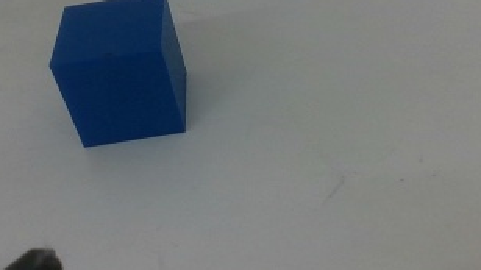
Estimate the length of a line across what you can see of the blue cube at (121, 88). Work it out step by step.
Real size ≈ 6.9 cm
Edges: (106, 0), (130, 140)
Size in pixels = sqrt((130 - 106)^2 + (140 - 0)^2) = 142 px
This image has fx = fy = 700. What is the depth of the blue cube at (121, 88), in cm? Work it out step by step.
Depth = focal length * real size / size in pixels = 700 * 6.9 / 142 = 34.0 cm
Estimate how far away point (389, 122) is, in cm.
32.6
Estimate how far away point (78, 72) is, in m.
0.314
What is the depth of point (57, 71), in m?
0.312
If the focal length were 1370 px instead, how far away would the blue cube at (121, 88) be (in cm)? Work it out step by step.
Depth = focal length * real size / size in pixels = 1370 * 6.9 / 142 = 66.6 cm
